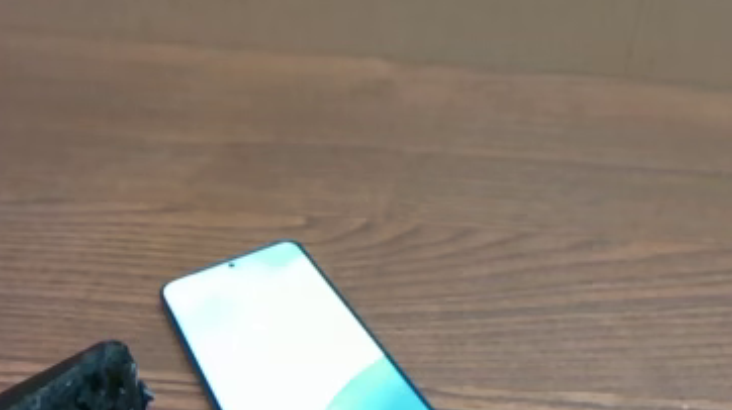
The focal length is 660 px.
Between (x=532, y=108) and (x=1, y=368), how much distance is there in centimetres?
39.9

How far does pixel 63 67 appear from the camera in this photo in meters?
0.592

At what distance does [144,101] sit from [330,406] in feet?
1.116

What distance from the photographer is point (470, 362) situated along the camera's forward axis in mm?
317

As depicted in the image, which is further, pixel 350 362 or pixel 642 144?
pixel 642 144

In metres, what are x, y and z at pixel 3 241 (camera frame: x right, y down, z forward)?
(-0.198, 0.019, 0.399)

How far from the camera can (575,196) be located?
16.93 inches

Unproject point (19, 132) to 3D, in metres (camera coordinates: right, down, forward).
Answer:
(-0.242, -0.053, 0.500)

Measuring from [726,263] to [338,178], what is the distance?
0.252m

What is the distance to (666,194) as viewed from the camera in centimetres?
43.2

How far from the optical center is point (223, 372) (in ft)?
1.006

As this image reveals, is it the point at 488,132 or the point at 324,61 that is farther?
the point at 324,61

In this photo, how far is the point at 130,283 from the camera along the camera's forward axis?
369 millimetres

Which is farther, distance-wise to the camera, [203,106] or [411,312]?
[203,106]

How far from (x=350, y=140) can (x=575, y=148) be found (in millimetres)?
170

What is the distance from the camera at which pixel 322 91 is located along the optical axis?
55.8cm

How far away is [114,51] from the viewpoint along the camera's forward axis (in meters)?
0.617

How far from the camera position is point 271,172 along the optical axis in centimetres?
45.4

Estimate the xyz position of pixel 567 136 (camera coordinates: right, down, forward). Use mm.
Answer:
(158, -54, 499)

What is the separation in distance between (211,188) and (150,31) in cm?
26.7

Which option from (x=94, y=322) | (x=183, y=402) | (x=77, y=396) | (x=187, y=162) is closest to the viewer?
(x=77, y=396)

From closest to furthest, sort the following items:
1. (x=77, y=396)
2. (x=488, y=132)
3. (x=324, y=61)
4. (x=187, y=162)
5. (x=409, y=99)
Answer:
1. (x=77, y=396)
2. (x=187, y=162)
3. (x=488, y=132)
4. (x=409, y=99)
5. (x=324, y=61)

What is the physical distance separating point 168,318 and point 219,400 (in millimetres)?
68
